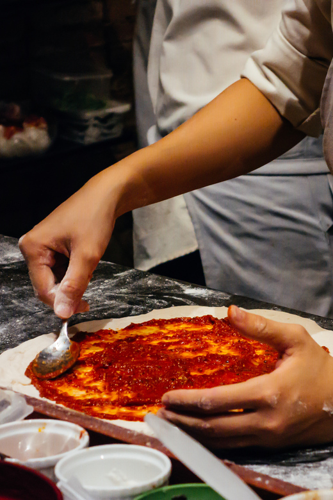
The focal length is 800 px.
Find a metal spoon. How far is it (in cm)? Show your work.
Location: (56, 356)
Edges: (38, 377), (71, 340)
Size in pixels = sqrt((71 - 38)^2 + (377 - 340)^2) = 50 px
True size ≈ 5.2 cm
Depth = focal length * true size / size in pixels = 800 * 5.2 / 50 = 83.2 cm
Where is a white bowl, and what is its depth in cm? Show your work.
Location: (114, 470)
Edges: (54, 471), (170, 470)
Size in pixels = sqrt((170 - 54)^2 + (471 - 470)^2) = 116 px
True size ≈ 8.0 cm
Depth = focal length * true size / size in pixels = 800 * 8.0 / 116 = 55.2 cm
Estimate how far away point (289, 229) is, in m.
1.19
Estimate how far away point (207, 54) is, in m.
1.20
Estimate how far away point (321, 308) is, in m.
1.18
